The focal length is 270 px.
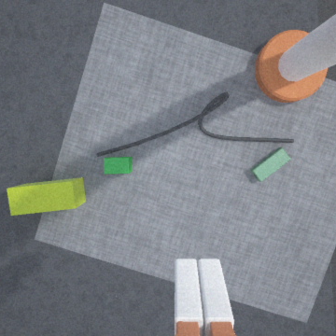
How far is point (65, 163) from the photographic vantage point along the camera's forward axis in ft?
1.221

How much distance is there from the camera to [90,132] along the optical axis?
369 mm

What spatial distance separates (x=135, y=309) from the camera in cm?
38.9

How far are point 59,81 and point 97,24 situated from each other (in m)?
0.092

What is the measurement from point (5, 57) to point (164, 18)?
0.721ft

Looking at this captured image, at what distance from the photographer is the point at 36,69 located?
36.3 centimetres

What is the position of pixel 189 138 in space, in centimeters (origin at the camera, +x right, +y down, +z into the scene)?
(3.0, -4.1, 37.0)

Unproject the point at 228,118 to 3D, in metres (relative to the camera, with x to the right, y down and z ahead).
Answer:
(0.084, -0.069, 0.368)

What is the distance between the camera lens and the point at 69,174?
373 mm

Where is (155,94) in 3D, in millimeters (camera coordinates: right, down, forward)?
(-17, -100, 365)

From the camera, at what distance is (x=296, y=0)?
35.7 centimetres

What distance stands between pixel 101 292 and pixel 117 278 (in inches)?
1.23

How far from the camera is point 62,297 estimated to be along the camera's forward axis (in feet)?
1.271

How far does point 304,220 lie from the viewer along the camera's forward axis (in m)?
0.380

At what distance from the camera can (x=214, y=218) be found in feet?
1.243
